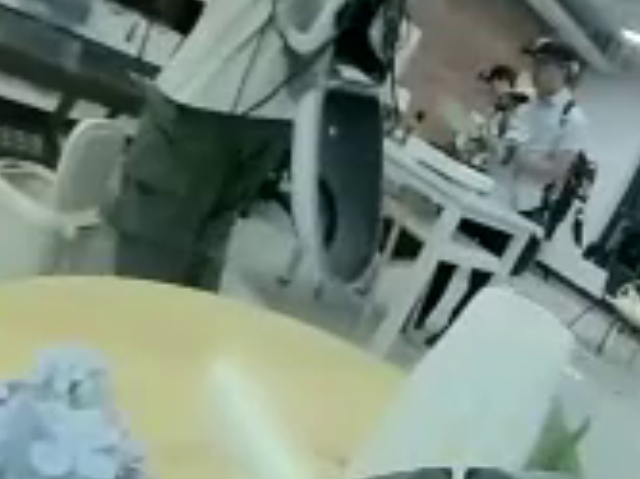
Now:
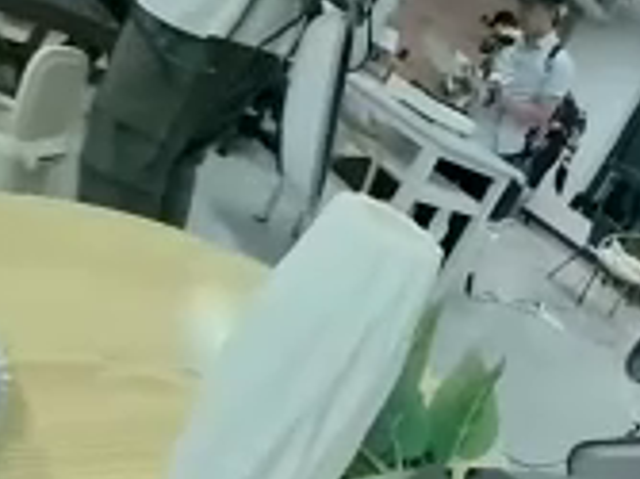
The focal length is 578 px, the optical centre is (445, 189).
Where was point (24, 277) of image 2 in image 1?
[127, 361]
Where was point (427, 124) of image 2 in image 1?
[446, 183]
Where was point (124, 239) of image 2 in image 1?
[206, 318]
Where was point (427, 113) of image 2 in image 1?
[445, 172]
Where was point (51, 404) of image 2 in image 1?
out of view
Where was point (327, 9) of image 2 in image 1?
moved
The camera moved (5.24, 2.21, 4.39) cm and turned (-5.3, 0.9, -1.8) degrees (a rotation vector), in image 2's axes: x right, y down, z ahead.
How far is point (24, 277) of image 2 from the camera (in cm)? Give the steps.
Match in image 1: (127, 361)
Lens distortion: too large to triangulate
Depth ≈ 36.6 cm
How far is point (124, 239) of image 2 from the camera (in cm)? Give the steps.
Match in image 1: (206, 318)
Lens distortion: too large to triangulate
Depth ≈ 48.9 cm
